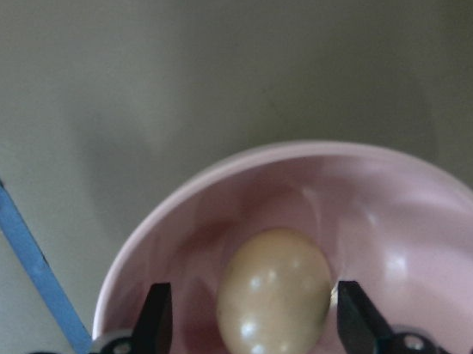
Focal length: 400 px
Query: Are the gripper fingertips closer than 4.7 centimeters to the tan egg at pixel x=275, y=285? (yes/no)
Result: Yes
